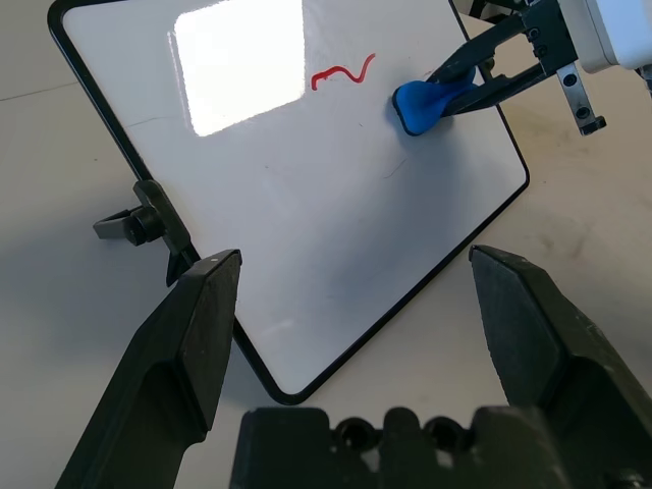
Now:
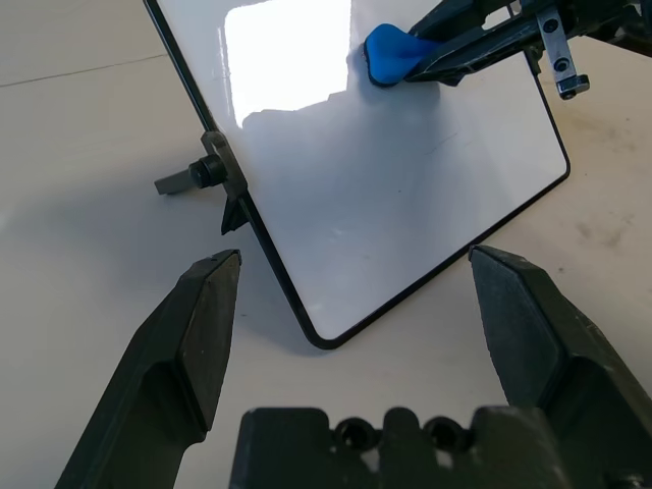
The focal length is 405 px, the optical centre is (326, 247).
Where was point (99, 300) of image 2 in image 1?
[31, 370]
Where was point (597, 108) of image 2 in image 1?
[549, 111]
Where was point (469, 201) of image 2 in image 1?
[432, 223]
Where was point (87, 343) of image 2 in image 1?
[16, 427]
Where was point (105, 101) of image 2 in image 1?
[34, 130]
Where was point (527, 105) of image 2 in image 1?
[483, 117]
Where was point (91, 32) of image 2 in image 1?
[16, 50]
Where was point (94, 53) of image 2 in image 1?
[20, 74]
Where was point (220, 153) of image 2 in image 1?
[155, 204]
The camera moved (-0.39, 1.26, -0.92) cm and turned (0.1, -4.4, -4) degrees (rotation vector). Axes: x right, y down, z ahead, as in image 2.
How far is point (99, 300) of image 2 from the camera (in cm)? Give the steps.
Match in image 1: (31, 370)
Lens distortion: small
With the camera's turn undone = (31, 370) rotated by (-0.1, 4.4, 4) degrees = (69, 346)
Parallax in y = 346 - 300 = 46 px
Pixels from centre = 346 - 247 = 99 px
Depth = (focal length · move down - pixels from centre · move ahead) / parallax = (405 · 1.26 - 99 · (-0.92)) / 46 = (510.3 - (-91.08)) / 46 = 601.38 / 46 = 13.1 cm
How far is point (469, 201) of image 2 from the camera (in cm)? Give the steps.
Match in image 1: (432, 223)
Lens distortion: small
With the camera's turn undone = (432, 223) rotated by (-0.1, 4.4, 4) degrees = (467, 232)
Parallax in y = 232 - 201 = 31 px
Pixels from centre = 232 - 247 = -15 px
Depth = (focal length · move down - pixels from centre · move ahead) / parallax = (405 · 1.26 - (-15) · (-0.92)) / 31 = (510.3 - 13.8) / 31 = 496.5 / 31 = 16.0 cm
